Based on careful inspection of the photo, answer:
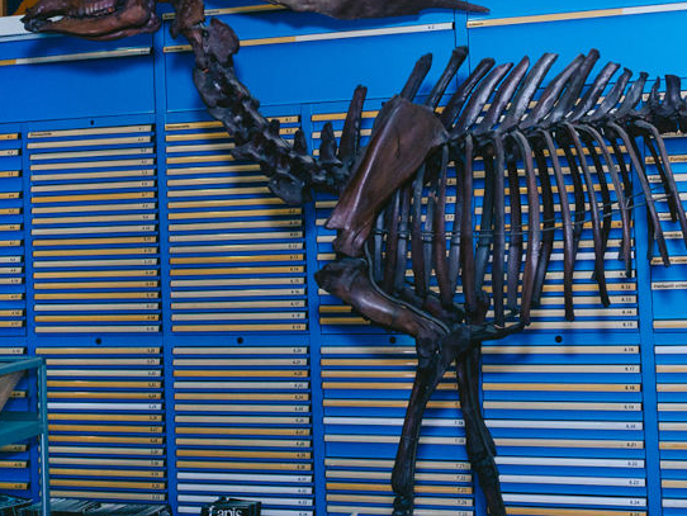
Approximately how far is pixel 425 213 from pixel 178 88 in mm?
1349

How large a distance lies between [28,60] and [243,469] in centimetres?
225

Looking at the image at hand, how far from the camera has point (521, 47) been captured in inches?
181

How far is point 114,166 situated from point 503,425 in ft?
7.27

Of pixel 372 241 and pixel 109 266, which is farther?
pixel 109 266

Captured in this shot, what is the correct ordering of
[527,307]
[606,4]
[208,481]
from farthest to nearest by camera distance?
[208,481] → [606,4] → [527,307]

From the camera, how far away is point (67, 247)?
17.8ft

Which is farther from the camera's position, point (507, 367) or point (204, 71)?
point (507, 367)

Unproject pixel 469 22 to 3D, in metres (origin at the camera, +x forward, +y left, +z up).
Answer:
(4.65, -0.55, 1.04)

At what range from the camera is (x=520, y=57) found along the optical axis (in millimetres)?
4557

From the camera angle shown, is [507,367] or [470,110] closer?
[470,110]

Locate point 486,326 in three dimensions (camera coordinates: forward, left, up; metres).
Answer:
(3.73, -0.49, -0.23)

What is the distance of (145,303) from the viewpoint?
17.5ft

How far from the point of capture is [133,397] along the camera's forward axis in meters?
5.37

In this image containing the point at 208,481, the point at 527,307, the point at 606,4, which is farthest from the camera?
the point at 208,481

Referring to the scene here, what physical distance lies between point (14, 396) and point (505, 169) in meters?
2.85

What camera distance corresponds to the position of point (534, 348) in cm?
465

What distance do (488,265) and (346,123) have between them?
706 millimetres

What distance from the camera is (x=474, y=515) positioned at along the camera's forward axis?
477 cm

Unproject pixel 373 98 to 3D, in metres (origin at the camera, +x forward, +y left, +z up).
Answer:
(4.81, -0.13, 0.72)

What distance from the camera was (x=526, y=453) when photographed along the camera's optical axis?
471 centimetres

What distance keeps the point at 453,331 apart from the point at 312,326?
1465 millimetres

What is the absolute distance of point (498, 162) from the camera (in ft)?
11.7
